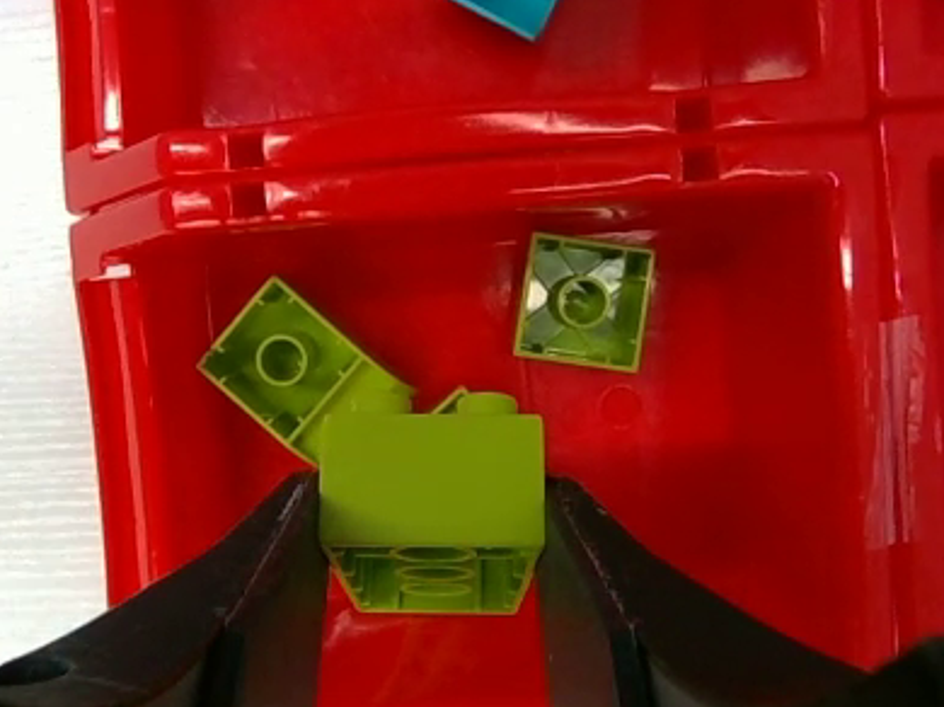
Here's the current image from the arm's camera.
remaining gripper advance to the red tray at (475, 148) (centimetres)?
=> 7.1 centimetres.
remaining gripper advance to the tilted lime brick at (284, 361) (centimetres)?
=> 7.8 centimetres.
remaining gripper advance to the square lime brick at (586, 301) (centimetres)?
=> 8.9 centimetres.
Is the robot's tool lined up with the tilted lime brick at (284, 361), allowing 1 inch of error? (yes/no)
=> No.
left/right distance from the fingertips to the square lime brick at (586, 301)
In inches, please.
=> Right by 1.5 inches.
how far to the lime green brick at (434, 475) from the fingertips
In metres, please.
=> 0.016 metres.
